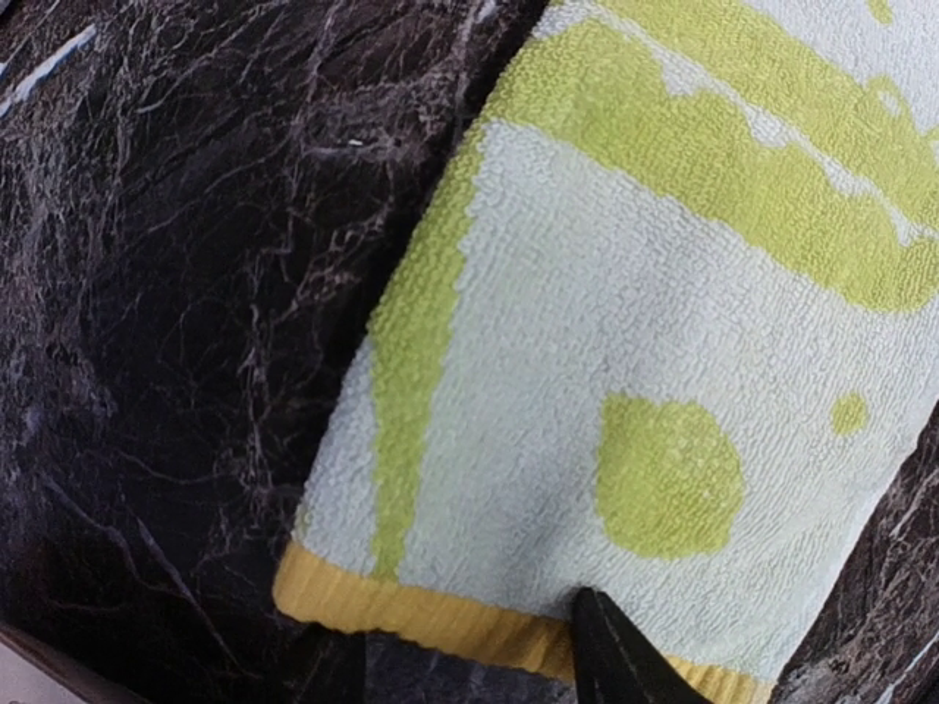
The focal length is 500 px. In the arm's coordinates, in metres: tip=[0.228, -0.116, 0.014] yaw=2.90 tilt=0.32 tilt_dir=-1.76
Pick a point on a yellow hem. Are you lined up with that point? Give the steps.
Yellow hem: at (314, 590)
Where the gripper would land: (469, 620)
Gap right in the image ≈ -0.028 m
Gap up in the image ≈ 0.012 m
Image right, in the arm's axes = (cos(yaw), sin(yaw)) = (cos(2.90), sin(2.90)) = (-0.971, 0.239)
Image up, in the arm's axes = (-sin(yaw), cos(yaw)) = (-0.239, -0.971)
Move = gap right × image right + gap up × image up = -0.028 × (-0.971, 0.239) + 0.012 × (-0.239, -0.971) = (0.024, -0.018) m
Target = tip + move = (0.228, -0.116) + (0.024, -0.018) = (0.252, -0.134) m
Length of the move = √(0.024² + (-0.018)²) = 0.030 m
Lined up (within 0.02 m)? 0.030 ≥ 0.02, so no
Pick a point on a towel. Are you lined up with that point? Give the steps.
Towel: at (643, 374)
Where the gripper would land: (469, 620)
Gap right in the image ≈ 0.032 m
Gap up in the image ≈ 0.050 m
Image right, in the arm's axes = (cos(yaw), sin(yaw)) = (cos(2.90), sin(2.90)) = (-0.971, 0.239)
Image up, in the arm's axes = (-sin(yaw), cos(yaw)) = (-0.239, -0.971)
Move = gap right × image right + gap up × image up = 0.032 × (-0.971, 0.239) + 0.050 × (-0.239, -0.971) = (-0.043, -0.041) m
Target = tip + move = (0.228, -0.116) + (-0.043, -0.041) = (0.185, -0.157) m
Length of the move = √((-0.043)² + (-0.041)²) = 0.059 m
Lined up (within 0.02 m)? 0.059 ≥ 0.02, so no
